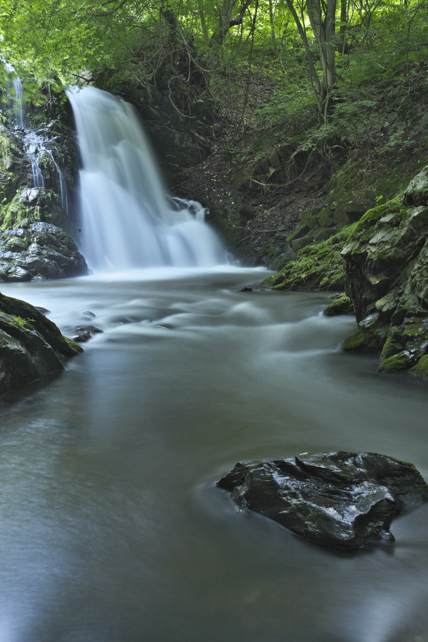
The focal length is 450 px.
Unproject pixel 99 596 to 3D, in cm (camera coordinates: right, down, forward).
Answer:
(-51, 122, 198)

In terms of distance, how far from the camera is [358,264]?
5.83m

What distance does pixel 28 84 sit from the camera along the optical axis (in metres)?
7.54

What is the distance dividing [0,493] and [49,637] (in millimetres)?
1222

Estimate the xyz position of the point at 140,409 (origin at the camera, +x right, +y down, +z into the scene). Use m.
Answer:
(-0.69, 0.83, 4.19)

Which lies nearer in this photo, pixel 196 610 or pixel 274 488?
pixel 196 610

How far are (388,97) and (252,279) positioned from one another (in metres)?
6.67

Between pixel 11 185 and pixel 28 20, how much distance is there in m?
5.88

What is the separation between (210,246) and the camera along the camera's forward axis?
1513 centimetres

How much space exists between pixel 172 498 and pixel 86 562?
66 centimetres

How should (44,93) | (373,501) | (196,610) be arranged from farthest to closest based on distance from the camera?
(44,93) > (373,501) > (196,610)

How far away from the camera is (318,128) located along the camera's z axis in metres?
13.8

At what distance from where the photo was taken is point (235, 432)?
361 centimetres

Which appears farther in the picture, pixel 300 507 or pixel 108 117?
pixel 108 117

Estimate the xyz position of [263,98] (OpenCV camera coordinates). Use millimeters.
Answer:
(2027, -9123, 18297)

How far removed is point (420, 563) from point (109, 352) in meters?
4.55

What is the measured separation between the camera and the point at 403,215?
5641 mm

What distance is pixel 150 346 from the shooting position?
6.32 metres

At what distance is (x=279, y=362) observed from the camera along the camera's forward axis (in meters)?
5.73

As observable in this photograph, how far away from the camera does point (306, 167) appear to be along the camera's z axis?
47.3 ft

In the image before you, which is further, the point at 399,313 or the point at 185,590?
the point at 399,313

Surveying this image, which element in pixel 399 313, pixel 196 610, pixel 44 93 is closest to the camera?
pixel 196 610

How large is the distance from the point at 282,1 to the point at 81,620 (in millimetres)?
15343
